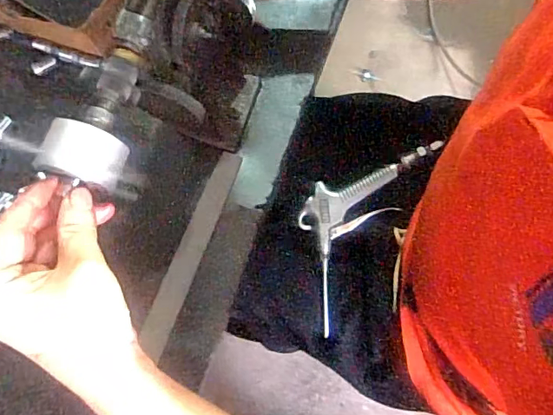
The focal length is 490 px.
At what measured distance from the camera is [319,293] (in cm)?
57.2

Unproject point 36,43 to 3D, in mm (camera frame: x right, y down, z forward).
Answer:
(-253, -173, 526)

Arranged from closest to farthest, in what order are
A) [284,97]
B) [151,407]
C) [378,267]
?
[151,407] → [284,97] → [378,267]

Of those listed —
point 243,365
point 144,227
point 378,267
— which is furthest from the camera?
point 243,365

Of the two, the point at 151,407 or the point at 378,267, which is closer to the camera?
the point at 151,407

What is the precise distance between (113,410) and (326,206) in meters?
0.33

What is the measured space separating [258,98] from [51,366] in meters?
0.32

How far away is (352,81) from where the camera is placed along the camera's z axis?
3.940 ft

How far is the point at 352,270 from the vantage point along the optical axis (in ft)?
1.83

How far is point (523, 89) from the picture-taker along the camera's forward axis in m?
0.27

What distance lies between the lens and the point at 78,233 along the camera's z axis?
0.29 metres

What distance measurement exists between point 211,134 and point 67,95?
156 millimetres

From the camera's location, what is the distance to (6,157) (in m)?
0.49

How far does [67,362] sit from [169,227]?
199 millimetres

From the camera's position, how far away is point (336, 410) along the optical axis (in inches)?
38.94

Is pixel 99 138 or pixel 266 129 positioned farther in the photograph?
pixel 266 129

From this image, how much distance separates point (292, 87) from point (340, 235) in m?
0.17

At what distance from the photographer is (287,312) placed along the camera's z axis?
575 mm

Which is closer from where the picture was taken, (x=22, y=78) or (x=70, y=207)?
(x=70, y=207)

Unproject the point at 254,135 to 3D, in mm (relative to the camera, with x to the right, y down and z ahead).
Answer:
(-21, -73, 489)

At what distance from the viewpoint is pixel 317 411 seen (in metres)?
0.99

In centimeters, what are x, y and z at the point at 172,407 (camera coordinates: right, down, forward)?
(-6.0, 11.5, 28.7)

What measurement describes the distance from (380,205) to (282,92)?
0.552 ft
